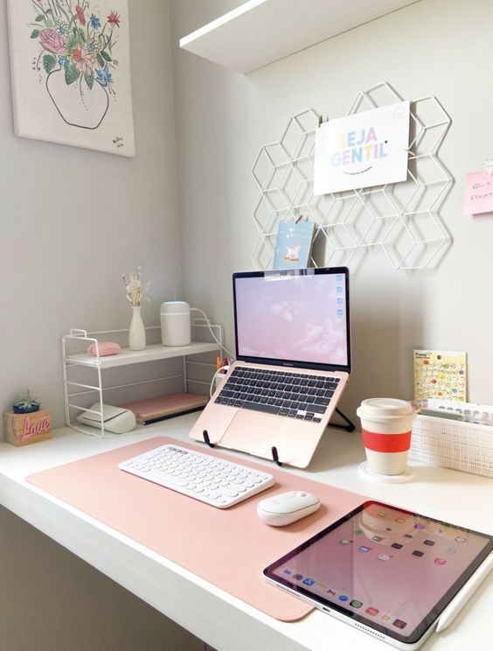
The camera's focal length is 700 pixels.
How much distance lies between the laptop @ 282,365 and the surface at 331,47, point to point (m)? 0.69 m
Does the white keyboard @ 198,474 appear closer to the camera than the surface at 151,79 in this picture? yes
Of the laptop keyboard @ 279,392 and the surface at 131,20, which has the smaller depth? the laptop keyboard @ 279,392
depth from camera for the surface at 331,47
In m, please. 1.51 m
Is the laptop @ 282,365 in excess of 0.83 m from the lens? yes
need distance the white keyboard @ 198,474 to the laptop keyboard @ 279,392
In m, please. 0.27 m
